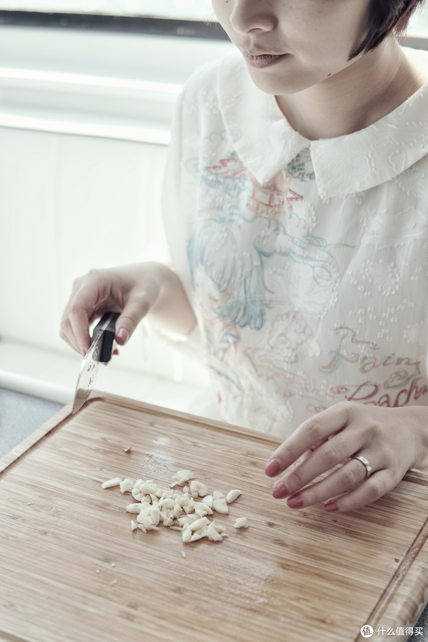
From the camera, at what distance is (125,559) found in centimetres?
64

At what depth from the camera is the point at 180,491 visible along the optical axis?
2.42 feet

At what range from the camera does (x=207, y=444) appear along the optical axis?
809mm

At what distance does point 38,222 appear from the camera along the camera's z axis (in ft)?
5.50

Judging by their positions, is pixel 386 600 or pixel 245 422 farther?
pixel 245 422

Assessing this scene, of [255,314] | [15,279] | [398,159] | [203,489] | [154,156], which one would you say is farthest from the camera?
[15,279]

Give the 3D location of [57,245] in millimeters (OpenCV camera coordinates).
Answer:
(-407, -197, 1666)

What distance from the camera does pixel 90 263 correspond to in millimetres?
1629

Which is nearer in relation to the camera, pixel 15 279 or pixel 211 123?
pixel 211 123

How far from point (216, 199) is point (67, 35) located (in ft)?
3.08

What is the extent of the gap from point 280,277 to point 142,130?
0.67m

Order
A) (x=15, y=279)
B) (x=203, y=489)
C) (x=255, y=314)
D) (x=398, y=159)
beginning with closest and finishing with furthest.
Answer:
1. (x=203, y=489)
2. (x=398, y=159)
3. (x=255, y=314)
4. (x=15, y=279)

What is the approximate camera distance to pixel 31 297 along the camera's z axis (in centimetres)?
174

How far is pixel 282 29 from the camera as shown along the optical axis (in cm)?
72

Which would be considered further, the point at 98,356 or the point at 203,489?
the point at 98,356

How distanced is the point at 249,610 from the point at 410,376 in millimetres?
478

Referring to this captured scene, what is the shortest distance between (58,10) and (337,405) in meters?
1.45

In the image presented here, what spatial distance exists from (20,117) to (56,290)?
45 cm

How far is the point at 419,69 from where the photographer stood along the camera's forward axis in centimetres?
94

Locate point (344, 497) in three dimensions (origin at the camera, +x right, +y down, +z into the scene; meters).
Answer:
(0.14, 0.19, 0.68)

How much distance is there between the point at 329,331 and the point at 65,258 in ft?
3.04

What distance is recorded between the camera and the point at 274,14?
705 mm

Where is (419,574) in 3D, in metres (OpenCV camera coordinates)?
(0.20, 0.24, 0.62)
